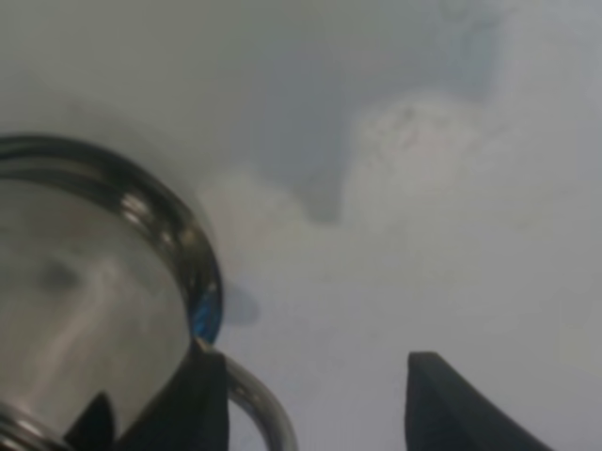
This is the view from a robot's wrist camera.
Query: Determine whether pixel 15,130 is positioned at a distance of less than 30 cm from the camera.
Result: yep
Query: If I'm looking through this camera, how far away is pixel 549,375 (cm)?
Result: about 24.0 cm
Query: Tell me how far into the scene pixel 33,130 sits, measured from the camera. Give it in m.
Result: about 0.189 m
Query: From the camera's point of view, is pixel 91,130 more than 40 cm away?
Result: nope
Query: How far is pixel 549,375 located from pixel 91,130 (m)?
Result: about 0.202 m
